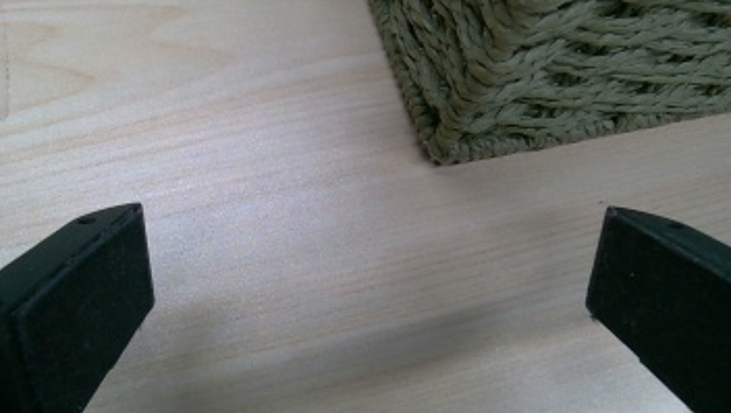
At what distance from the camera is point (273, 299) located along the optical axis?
0.370 feet

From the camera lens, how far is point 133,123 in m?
0.126

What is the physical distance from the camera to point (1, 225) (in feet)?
0.358

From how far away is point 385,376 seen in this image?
11.0cm

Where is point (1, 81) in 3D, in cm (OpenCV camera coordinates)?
(-10.6, -3.6, 12.5)

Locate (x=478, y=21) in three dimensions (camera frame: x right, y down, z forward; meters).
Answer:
(0.024, -0.040, 0.101)

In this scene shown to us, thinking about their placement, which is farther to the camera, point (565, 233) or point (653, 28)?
point (565, 233)

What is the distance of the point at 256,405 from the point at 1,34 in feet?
0.441

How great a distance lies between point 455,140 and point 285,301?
0.205ft

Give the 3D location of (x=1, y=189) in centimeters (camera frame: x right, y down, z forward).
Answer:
(-9.6, -0.4, 11.3)

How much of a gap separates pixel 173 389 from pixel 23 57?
109 mm

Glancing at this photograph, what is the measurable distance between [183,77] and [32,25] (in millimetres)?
51

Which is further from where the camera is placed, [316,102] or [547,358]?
[316,102]

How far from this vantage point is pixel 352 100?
141 mm

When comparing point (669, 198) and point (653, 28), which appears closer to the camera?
point (653, 28)

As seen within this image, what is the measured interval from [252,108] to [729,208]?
0.492 ft

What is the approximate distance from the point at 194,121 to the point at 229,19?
0.132 ft

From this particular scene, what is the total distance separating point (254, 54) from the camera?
0.142 meters

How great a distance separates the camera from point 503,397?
112 millimetres

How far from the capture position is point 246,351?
0.107 meters

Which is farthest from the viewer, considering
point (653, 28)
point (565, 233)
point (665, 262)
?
point (565, 233)

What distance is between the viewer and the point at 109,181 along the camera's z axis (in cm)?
11.8

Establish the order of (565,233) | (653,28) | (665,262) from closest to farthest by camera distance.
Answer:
(665,262), (653,28), (565,233)
